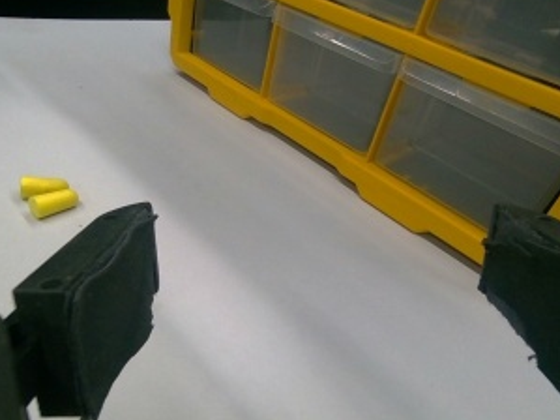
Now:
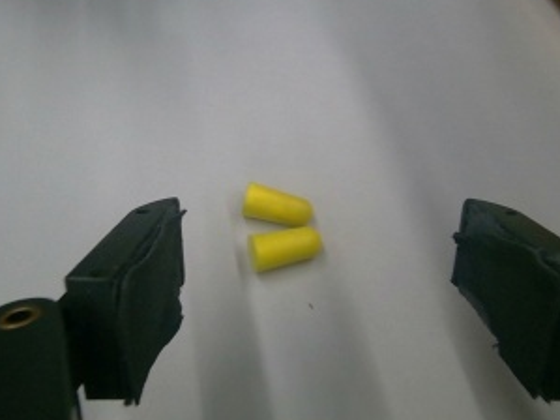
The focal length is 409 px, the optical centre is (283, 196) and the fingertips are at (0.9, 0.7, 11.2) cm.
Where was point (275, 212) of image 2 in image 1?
[43, 186]
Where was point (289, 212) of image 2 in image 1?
[52, 185]
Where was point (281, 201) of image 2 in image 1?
[46, 181]
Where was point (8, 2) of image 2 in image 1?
out of view
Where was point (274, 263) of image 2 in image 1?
[50, 210]
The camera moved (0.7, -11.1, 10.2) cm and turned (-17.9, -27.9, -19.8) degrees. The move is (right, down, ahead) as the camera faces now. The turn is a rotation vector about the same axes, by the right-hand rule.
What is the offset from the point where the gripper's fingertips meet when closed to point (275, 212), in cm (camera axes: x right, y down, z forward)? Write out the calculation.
Match in image 1: (43, 186)
Lens distortion: small
Corrected for the turn = (43, 186) rotated by (17.9, 27.9, 19.8) degrees = (292, 19)
Disparity in y = 19 − 212 = -193 px
Pixels from centre = 19 − 196 = -177 px
Depth = (focal length × move down − pixels from centre × move ahead) / disparity = (409 × (-11.1) − (-177) × 10.2) / (-193) = (-4539.9 − (-1805.4)) / (-193) = -2734.5 / (-193) = 14.2 cm
Right of the camera = (x − centre x) × depth / focal length = (275 − 283) × 14.2 / 409 = -0.3 cm
Down from the camera = (y − centre y) × depth / focal length = (212 − 196) × 14.2 / 409 = 0.6 cm
From the fingertips = (right, down, depth) − fingertips = (-0.3, 0.6, 14.2) − (0.9, 0.7, 11.2) = (-1.2, -0.1, 3.0) cm
Between the fingers? no
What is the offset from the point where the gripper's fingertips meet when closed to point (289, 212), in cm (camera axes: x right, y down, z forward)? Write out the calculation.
Match in image 1: (52, 185)
Lens distortion: small
Corrected for the turn = (52, 185) rotated by (17.9, 27.9, 19.8) degrees = (299, 20)
Disparity in y = 20 − 212 = -192 px
Pixels from centre = 20 − 196 = -176 px
Depth = (focal length × move down − pixels from centre × move ahead) / disparity = (409 × (-11.1) − (-176) × 10.2) / (-192) = (-4539.9 − (-1795.2)) / (-192) = -2744.7 / (-192) = 14.3 cm
Right of the camera = (x − centre x) × depth / focal length = (289 − 283) × 14.3 / 409 = 0.2 cm
Down from the camera = (y − centre y) × depth / focal length = (212 − 196) × 14.3 / 409 = 0.6 cm
From the fingertips = (right, down, depth) − fingertips = (0.2, 0.6, 14.3) − (0.9, 0.7, 11.2) = (-0.7, -0.1, 3.1) cm
Between the fingers? no
